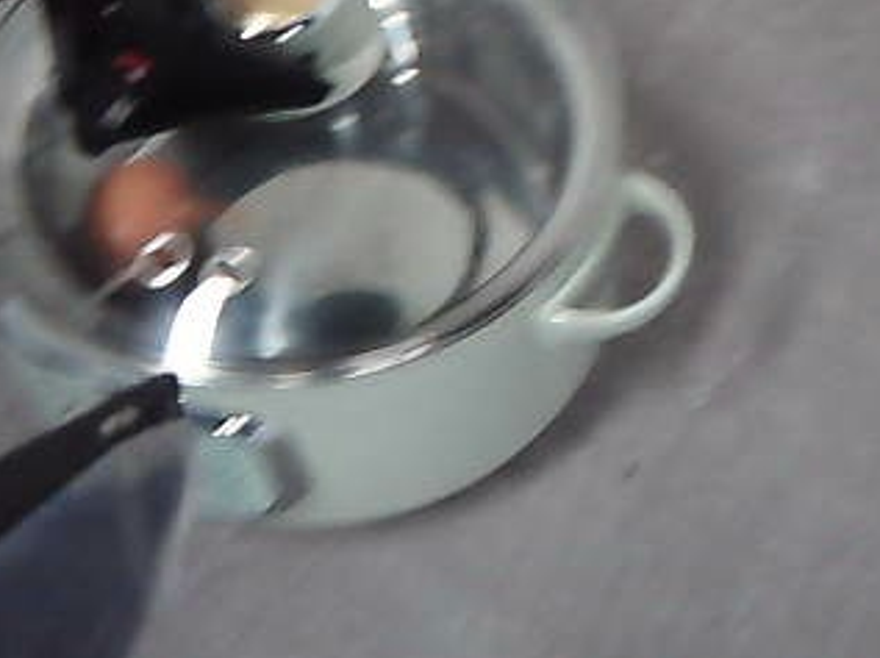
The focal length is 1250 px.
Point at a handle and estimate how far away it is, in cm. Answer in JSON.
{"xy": [645, 195], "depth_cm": 46.3}
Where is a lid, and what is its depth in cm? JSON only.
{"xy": [392, 215], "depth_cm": 55.8}
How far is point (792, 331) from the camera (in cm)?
56.6
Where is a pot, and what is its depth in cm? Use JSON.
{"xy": [373, 290], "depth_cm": 53.2}
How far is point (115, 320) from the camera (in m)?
0.413
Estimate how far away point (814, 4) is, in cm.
69.2
